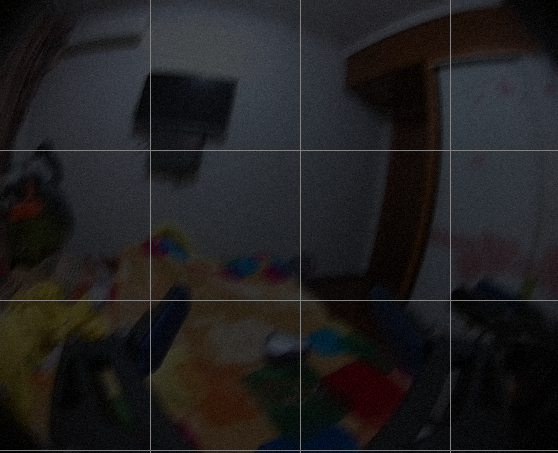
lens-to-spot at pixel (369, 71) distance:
1448 mm
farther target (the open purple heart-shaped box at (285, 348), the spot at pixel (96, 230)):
the spot at pixel (96, 230)
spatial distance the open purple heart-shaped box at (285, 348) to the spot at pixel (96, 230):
1703 mm
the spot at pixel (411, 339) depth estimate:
63 mm
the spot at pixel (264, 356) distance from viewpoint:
373 mm
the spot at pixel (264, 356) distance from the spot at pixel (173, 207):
1408 mm
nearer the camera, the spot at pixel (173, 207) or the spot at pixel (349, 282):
the spot at pixel (173, 207)
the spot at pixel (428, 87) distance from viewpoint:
944 mm
